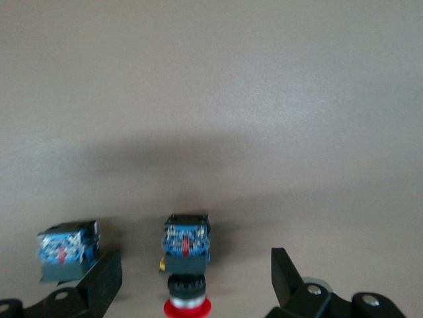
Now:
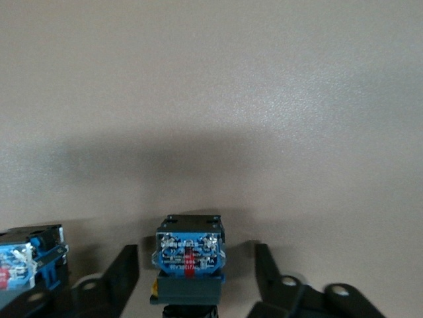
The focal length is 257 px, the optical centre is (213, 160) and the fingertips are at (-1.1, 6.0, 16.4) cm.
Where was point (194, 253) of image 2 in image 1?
[189, 240]
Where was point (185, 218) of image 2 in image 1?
[182, 217]
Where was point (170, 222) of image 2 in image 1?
[172, 219]
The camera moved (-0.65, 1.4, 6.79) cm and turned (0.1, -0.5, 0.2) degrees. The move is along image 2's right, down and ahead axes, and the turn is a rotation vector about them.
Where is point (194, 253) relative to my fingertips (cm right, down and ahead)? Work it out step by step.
Match in image 1: (189, 240)
Lens distortion: small, but there's too little parallax to triangulate reliably
Depth by eye ≈ 13.0 cm
Right of the camera = (x - centre x) × depth / focal length = (194 - 213) × 13.0 / 257 = -1.0 cm
Down from the camera = (y - centre y) × depth / focal length = (253 - 160) × 13.0 / 257 = 4.7 cm
Offset = (right, down, depth) - fingertips = (-1.0, 4.7, 13.0) - (-1.1, 6.0, 16.4) = (0.1, -1.3, -3.4) cm
Would the fingertips close on that exact spot? maybe
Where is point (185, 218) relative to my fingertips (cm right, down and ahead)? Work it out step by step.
Match in image 1: (182, 217)
Lens distortion: small
Without the rotation = (182, 217) rotated by (-0.1, 0.5, -0.2) degrees = (184, 218)
Shift in x = 184 - 185 = -1 px, too small to triangulate
Depth by eye ≈ 14.9 cm
Right of the camera = (x - centre x) × depth / focal length = (185 - 213) × 14.9 / 257 = -1.6 cm
Down from the camera = (y - centre y) × depth / focal length = (218 - 160) × 14.9 / 257 = 3.4 cm
Offset = (right, down, depth) - fingertips = (-1.6, 3.4, 14.9) - (-1.1, 6.0, 16.4) = (-0.5, -2.6, -1.5) cm
Would the fingertips close on that exact spot? no
